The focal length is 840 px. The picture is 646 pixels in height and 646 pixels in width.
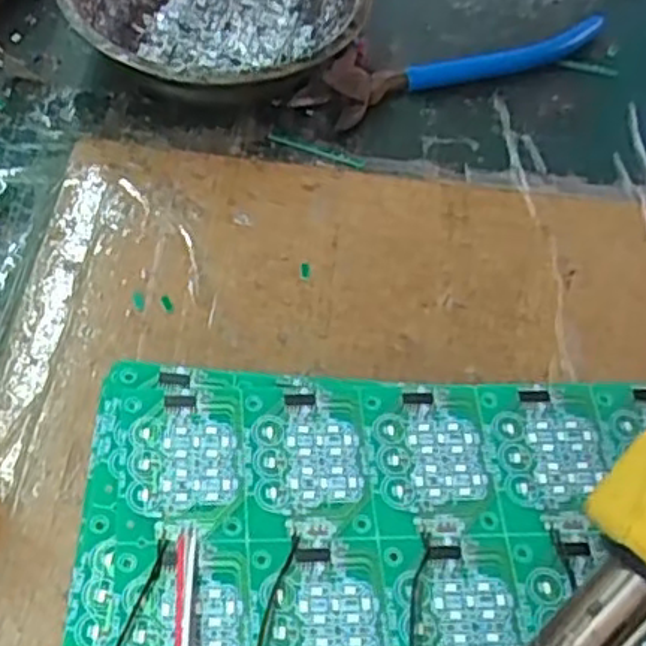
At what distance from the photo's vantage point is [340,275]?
0.31m

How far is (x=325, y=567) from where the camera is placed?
23.9 centimetres

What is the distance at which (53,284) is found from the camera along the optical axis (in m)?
0.29

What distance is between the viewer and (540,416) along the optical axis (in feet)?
0.90

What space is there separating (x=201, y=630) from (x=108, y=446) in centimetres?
6.3

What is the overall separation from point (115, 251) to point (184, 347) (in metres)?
0.05

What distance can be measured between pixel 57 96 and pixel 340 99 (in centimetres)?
12.1

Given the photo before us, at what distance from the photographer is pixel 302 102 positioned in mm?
364

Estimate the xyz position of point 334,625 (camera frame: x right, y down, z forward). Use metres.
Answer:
(0.003, 0.083, 0.231)

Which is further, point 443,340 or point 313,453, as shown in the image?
point 443,340

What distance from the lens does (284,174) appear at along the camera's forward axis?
13.30 inches

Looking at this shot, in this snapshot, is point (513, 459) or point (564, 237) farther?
point (564, 237)

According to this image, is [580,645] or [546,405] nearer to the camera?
[580,645]

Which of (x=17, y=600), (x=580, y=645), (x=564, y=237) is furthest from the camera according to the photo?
(x=564, y=237)

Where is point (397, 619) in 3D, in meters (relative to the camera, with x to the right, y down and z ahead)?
(0.020, 0.082, 0.234)

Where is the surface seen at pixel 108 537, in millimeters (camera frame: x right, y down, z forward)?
(-62, 62, 237)

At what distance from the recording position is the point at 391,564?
0.24 metres

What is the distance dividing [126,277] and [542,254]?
0.517ft

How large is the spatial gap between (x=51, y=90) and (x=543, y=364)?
230 mm

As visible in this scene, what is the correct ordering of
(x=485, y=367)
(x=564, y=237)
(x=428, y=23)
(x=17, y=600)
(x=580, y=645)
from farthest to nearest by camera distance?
1. (x=428, y=23)
2. (x=564, y=237)
3. (x=485, y=367)
4. (x=17, y=600)
5. (x=580, y=645)

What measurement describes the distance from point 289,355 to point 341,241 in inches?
2.20

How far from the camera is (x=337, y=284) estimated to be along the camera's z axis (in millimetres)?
311

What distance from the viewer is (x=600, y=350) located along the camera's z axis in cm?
31.0
